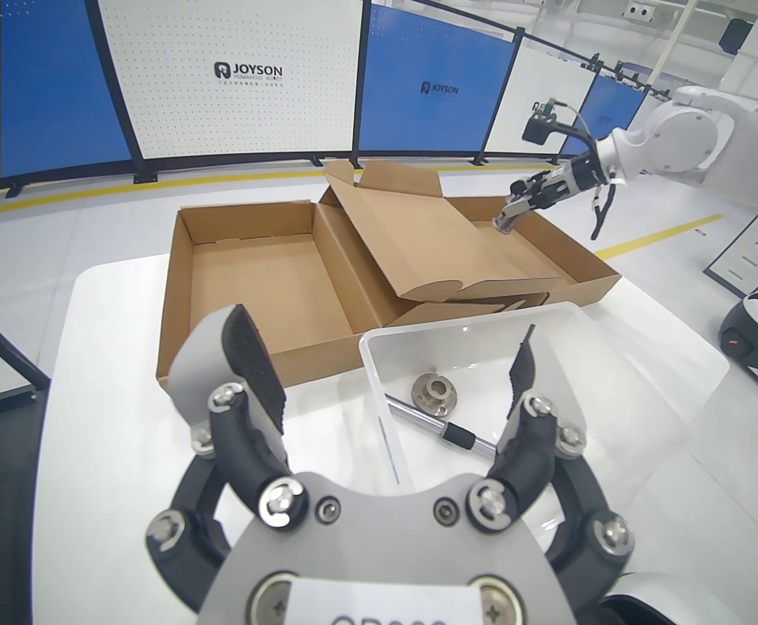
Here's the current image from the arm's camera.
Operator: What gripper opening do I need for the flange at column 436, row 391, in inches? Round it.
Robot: 2 inches wide.
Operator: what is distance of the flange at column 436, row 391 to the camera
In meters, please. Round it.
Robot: I'd say 0.35 meters.
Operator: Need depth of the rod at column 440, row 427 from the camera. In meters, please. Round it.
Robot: 0.32 meters or so.
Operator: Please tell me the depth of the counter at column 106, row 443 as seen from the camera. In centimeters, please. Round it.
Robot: I'd estimate 28 centimeters.
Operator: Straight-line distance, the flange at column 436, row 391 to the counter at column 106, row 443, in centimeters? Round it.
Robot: They're about 37 centimeters apart.
